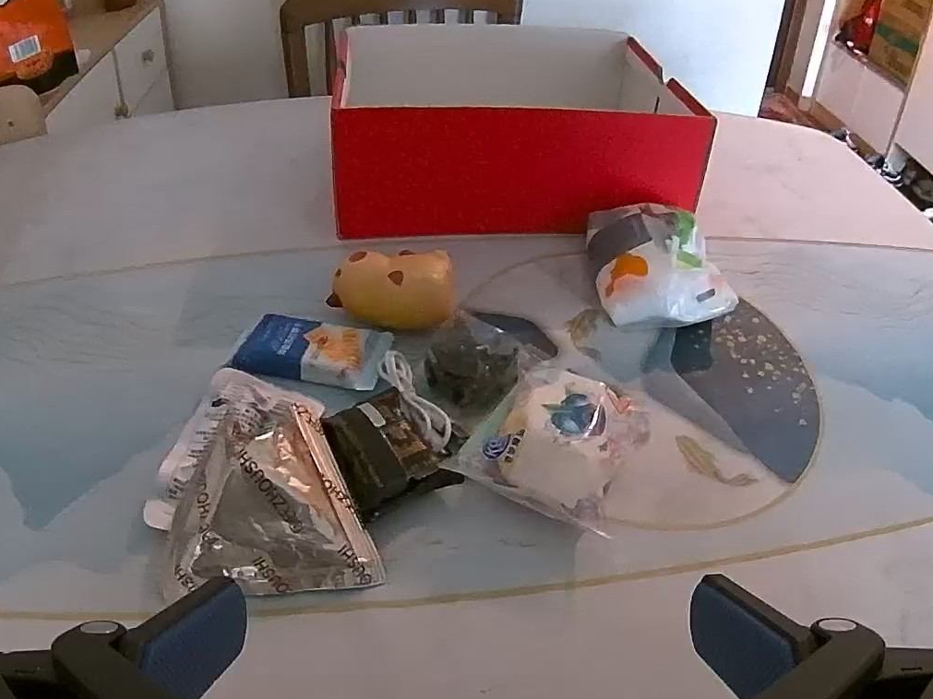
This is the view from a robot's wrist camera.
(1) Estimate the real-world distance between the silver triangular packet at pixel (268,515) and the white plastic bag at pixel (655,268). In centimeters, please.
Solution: 28.2 cm
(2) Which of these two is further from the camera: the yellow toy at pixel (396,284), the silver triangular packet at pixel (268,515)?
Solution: The yellow toy
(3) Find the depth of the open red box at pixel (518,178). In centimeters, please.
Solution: 47.2 cm
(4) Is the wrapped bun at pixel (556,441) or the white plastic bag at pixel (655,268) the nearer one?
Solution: The wrapped bun
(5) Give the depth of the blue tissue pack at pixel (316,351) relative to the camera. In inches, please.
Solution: 15.5 in
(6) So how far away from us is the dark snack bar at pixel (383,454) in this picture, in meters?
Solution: 0.329 m
